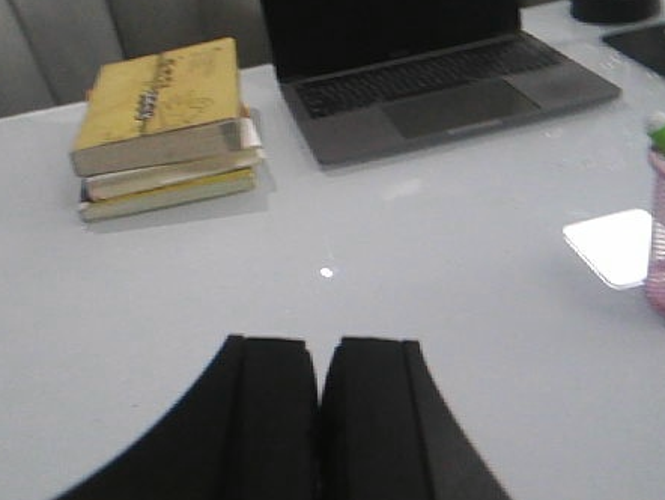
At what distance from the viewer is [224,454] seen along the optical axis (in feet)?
0.277

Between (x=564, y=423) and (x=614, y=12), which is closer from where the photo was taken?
(x=564, y=423)

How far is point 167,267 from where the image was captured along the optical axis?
0.566 meters

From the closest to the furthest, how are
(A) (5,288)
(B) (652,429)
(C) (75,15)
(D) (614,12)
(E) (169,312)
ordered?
(B) (652,429) < (E) (169,312) < (A) (5,288) < (D) (614,12) < (C) (75,15)

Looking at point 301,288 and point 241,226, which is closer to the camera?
point 301,288

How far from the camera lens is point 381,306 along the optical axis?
0.497m

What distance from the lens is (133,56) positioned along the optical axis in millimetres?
1144

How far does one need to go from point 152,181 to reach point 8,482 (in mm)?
292

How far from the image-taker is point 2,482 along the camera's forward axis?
0.412 metres

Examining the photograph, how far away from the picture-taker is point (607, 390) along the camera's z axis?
41.5 centimetres

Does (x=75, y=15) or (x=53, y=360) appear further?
(x=75, y=15)

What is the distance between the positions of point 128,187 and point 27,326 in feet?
0.514

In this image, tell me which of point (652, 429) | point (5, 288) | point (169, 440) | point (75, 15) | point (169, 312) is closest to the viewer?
point (169, 440)

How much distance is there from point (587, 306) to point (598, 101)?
301 millimetres

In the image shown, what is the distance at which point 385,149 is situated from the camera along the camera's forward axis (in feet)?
2.193

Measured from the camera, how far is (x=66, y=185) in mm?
701

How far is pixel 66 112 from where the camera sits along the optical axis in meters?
0.856

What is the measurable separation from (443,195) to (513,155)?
86 millimetres

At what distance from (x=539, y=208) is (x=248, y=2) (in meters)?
0.647

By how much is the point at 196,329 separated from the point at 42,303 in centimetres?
13.1

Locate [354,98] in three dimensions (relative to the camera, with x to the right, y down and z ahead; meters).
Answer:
(0.023, -0.157, 0.763)

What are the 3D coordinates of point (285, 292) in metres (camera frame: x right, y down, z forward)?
(-0.034, 0.030, 0.522)

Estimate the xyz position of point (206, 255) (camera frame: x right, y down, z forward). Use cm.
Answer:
(-9.8, 0.4, 57.3)
